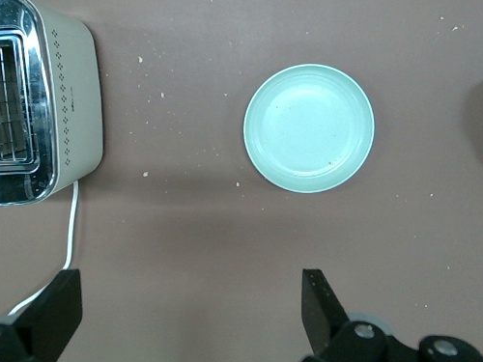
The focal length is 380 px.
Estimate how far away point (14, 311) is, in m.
0.653
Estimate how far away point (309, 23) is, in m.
0.573
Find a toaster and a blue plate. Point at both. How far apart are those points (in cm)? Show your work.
Toaster: at (30, 54), depth ≈ 41.7 cm
Blue plate: at (308, 124), depth ≈ 58.5 cm
Gap in the image plane ≈ 36.0 cm
Depth gap = 58.5 − 41.7 = 16.8 cm
Distance = √(gap in the image plane² + depth gap²) = √(36.0² + 16.8²) = 39.7 cm
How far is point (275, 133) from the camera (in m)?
0.589
